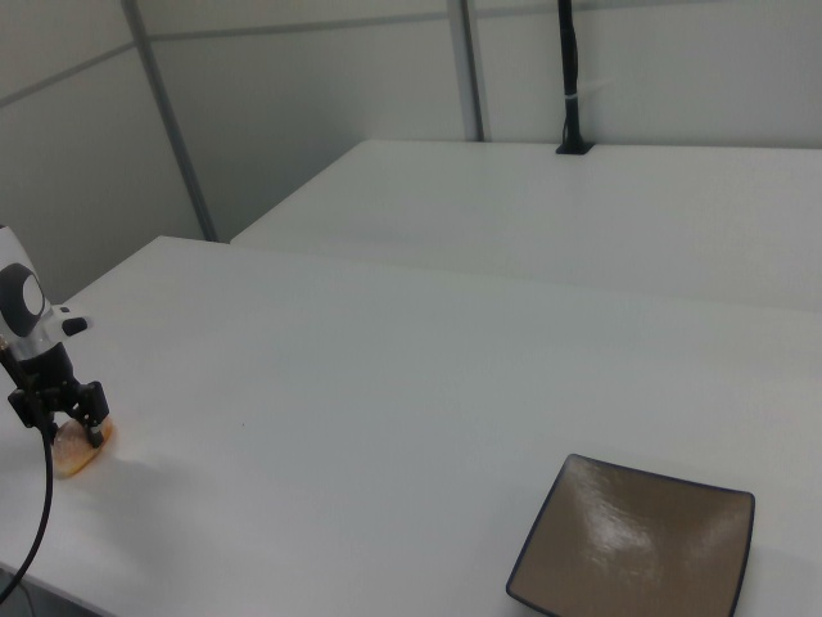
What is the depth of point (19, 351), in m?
1.059
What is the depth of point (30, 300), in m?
0.984
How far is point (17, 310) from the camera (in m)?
0.957
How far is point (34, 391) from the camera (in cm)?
109.5
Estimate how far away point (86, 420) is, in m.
1.141
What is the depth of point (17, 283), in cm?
96.6
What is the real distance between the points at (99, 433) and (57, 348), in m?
0.147
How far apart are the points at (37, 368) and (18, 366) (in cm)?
2.5
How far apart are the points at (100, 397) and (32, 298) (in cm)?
20.8
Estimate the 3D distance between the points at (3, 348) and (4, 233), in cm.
16.0
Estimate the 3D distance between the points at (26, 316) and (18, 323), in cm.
1.2
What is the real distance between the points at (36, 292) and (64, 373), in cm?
15.4
